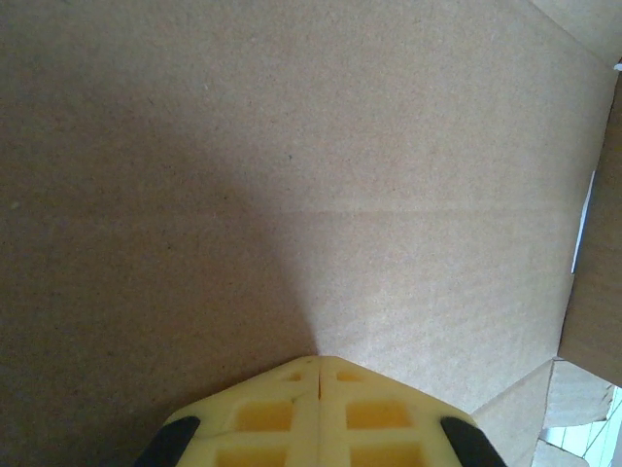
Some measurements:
* **3D distance between the bare cardboard at x=292, y=145 and the spot at x=615, y=208 (centimetres):** 23
* **the spot at x=62, y=219 to the spot at x=462, y=376 straight line (centimetres):** 15
* **depth at the bare cardboard at x=292, y=145 (centimetres):** 8
* **sensor-to-spot at x=496, y=284 distance (centimetres):** 16
